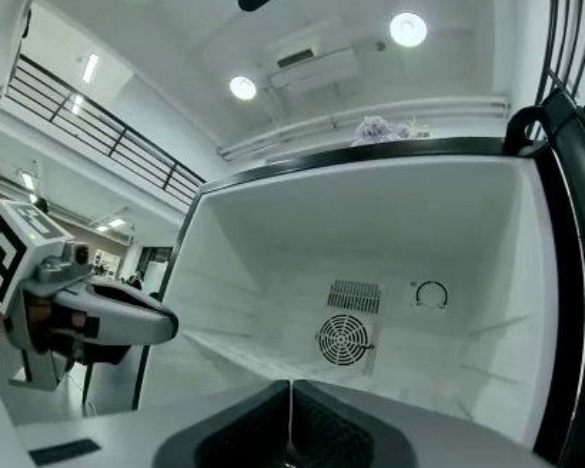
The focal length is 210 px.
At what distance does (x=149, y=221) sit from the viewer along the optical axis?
4405 mm

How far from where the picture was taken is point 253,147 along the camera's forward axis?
507.8 centimetres

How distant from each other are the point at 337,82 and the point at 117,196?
4564 mm

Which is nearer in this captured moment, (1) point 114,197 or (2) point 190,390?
(2) point 190,390

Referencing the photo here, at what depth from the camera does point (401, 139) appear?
0.239 metres

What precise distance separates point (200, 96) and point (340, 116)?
299.0cm

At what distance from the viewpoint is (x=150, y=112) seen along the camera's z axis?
386.0 cm

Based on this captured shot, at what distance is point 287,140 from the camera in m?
4.692

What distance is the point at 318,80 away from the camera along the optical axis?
374.1cm

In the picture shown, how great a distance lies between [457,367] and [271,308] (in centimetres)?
32.7

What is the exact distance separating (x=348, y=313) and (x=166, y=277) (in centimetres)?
28.6

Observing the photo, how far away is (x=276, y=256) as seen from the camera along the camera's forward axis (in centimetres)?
43.4

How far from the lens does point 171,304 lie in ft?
0.853

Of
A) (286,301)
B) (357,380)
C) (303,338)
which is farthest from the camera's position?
(286,301)

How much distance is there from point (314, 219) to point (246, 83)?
15.254 ft

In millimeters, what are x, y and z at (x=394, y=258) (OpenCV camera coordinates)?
(163, 36, 323)

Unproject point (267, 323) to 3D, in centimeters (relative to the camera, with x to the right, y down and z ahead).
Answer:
(-4.9, 17.2, 39.0)

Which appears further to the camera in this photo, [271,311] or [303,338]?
[271,311]

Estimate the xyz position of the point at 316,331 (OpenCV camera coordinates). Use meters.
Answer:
(0.041, 0.165, 0.337)

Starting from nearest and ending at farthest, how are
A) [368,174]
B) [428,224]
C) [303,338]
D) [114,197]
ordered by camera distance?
1. [368,174]
2. [428,224]
3. [303,338]
4. [114,197]

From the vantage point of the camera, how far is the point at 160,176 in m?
4.046

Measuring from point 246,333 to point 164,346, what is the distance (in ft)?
0.519
